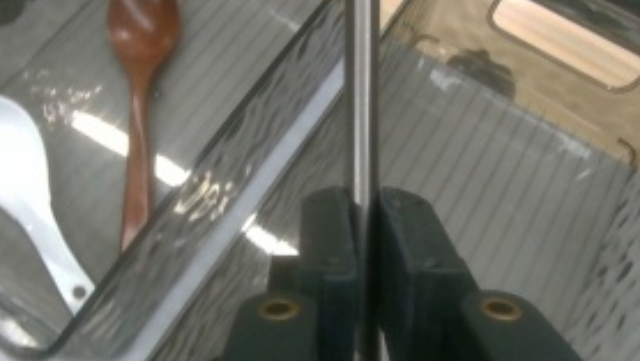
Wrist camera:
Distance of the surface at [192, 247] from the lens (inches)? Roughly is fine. Roughly 9 inches from the viewpoint.
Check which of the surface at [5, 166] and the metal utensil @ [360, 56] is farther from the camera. the surface at [5, 166]
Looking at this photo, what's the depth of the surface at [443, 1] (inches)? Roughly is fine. It's 11 inches away.
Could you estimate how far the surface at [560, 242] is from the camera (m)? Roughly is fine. Roughly 0.27 meters from the viewpoint.
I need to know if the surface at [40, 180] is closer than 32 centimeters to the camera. yes
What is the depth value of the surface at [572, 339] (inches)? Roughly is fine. About 10 inches from the camera.
